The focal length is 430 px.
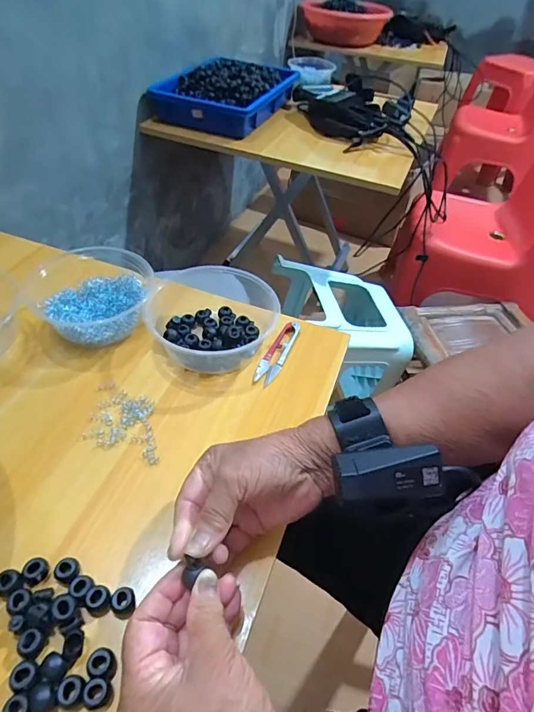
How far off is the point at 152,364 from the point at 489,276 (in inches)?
36.28

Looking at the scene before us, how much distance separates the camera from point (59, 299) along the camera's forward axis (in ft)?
1.623

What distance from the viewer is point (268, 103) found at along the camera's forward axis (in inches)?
38.74

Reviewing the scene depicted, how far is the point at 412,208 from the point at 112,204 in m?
0.790

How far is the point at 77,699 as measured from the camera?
0.898ft

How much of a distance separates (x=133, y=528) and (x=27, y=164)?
645 millimetres

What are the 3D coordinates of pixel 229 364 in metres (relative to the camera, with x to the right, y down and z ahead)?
(-0.041, 0.010, 0.475)

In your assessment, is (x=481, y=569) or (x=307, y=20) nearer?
(x=481, y=569)

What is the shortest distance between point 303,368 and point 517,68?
2160mm

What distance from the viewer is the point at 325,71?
1.127 metres

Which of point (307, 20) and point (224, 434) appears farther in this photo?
point (307, 20)

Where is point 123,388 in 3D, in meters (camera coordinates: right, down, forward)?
(-0.150, 0.035, 0.453)

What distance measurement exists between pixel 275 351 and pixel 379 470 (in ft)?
0.832

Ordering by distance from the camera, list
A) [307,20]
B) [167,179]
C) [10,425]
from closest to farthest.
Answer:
[10,425], [167,179], [307,20]

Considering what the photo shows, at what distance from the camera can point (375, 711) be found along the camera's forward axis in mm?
275

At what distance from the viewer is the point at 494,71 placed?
1906mm

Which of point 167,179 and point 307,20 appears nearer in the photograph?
point 167,179

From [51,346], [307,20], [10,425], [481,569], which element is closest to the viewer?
[481,569]

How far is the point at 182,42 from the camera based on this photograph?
3.407 feet

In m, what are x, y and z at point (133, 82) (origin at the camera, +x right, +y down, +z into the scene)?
(-0.273, -0.559, 0.883)

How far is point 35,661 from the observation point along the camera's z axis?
0.288m

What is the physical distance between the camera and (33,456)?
15.63 inches

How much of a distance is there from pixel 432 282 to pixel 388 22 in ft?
3.480
